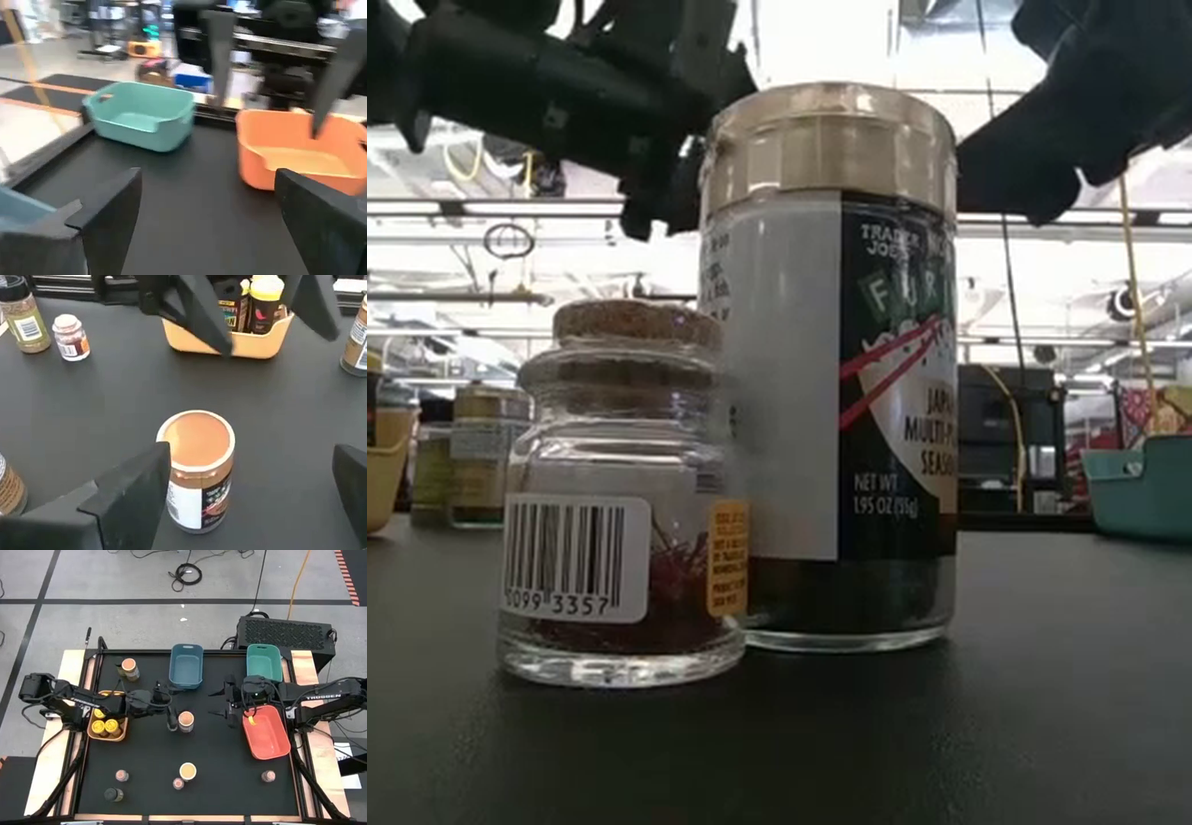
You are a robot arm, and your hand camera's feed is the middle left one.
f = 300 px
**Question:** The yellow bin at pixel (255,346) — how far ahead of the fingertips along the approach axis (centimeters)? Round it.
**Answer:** approx. 36 cm

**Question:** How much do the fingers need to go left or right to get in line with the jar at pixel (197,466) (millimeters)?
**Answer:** left 31 mm

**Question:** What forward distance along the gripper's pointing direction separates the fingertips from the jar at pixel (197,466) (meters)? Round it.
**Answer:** approx. 0.08 m

